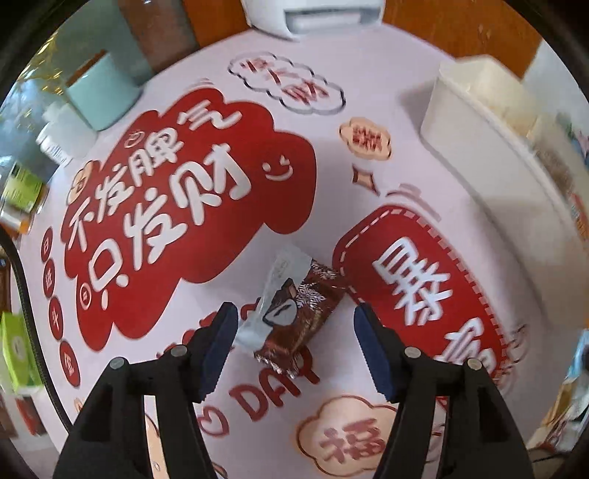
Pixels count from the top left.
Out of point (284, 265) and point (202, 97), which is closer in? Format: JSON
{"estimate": "point (284, 265)"}
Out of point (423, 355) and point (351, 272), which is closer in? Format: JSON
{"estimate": "point (423, 355)"}
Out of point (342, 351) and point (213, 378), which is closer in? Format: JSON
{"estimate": "point (213, 378)"}
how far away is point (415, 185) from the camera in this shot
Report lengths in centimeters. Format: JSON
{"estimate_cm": 17.5}
